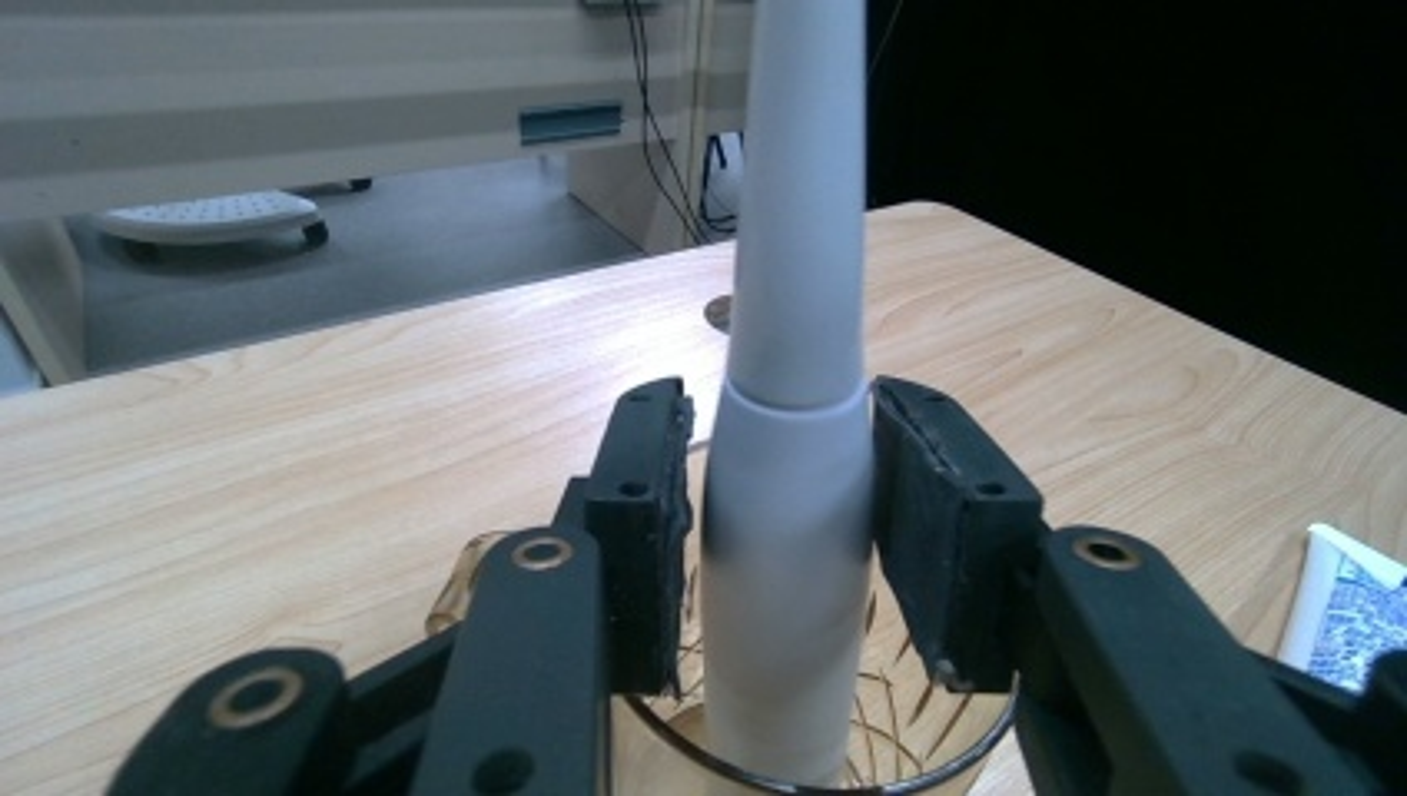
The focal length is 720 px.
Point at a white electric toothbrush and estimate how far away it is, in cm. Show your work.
Pixel: (788, 489)
Edges: (725, 393), (864, 393)
Size in pixels = 864 − 725 = 139 px
True size ≈ 1.7 cm
Distance from the camera = focal length × true size ÷ size in pixels = 720 × 1.7 ÷ 139 = 8.8 cm
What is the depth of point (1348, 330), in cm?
82.3
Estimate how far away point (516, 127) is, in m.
1.288
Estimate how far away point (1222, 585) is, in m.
0.266
